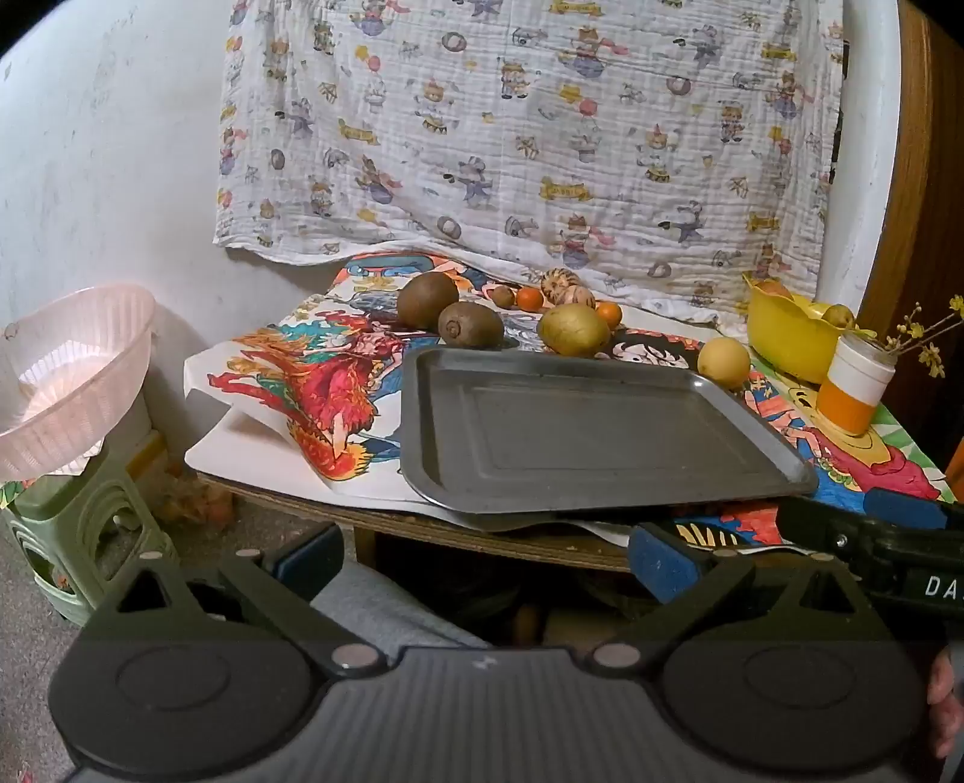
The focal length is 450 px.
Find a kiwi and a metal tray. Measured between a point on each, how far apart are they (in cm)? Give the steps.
Kiwi: pixel (429, 292), depth ≈ 41.9 cm
Metal tray: pixel (510, 430), depth ≈ 30.2 cm
Gap in the image plane ≈ 14.9 cm
Depth gap = 41.9 - 30.2 = 11.7 cm
Distance = √(gap in the image plane² + depth gap²) = √(14.9² + 11.7²) = 18.9 cm
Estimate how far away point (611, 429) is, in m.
0.326
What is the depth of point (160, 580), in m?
0.067
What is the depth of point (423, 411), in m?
0.297
